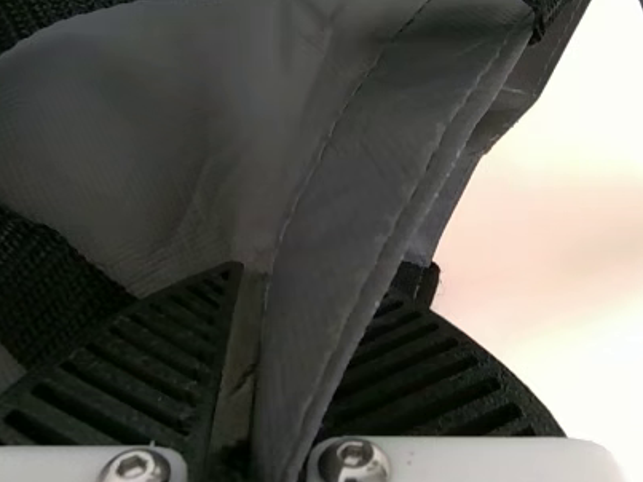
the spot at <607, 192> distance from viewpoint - 17.3 in
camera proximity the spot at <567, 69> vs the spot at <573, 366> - The spot at <573, 366>
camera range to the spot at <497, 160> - 16.2 in
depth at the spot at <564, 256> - 16.2 in
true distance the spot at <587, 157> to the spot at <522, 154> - 2.3 in
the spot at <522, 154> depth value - 16.6 in
